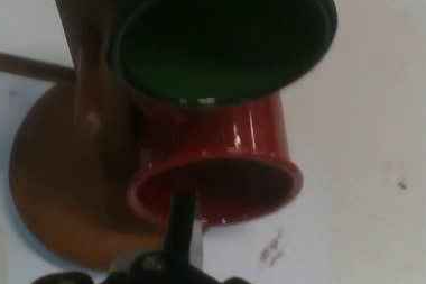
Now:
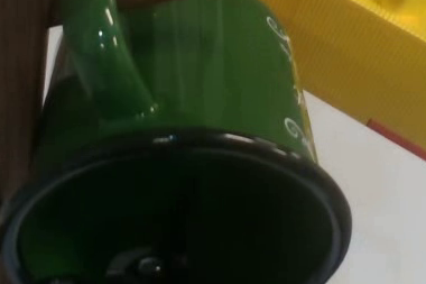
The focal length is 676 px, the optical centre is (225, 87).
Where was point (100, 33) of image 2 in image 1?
out of view
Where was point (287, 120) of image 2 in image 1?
out of view
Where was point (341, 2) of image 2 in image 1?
out of view
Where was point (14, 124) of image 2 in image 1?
out of view
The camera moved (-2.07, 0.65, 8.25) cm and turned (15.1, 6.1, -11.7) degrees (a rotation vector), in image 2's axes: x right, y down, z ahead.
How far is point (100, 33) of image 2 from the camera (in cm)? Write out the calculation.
Match in image 1: out of view, so can't triangulate
Estimated depth ≈ 15.5 cm
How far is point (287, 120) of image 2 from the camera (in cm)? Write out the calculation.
Match in image 1: out of view, so can't triangulate
Estimated depth ≈ 17.7 cm
